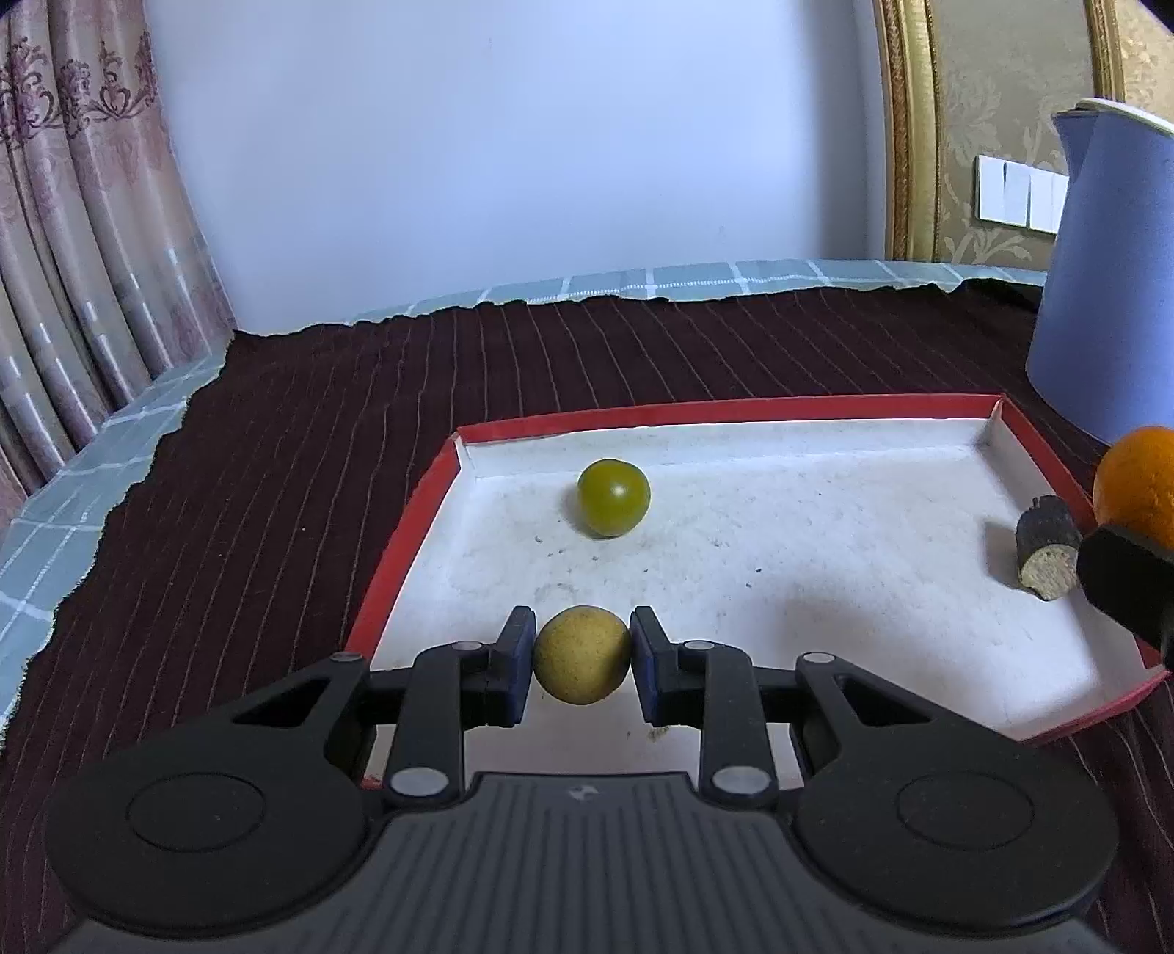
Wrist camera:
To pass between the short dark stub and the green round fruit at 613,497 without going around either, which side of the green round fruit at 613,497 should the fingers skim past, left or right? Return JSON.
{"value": "right"}
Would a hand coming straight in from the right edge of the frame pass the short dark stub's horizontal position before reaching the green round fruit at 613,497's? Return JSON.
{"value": "yes"}
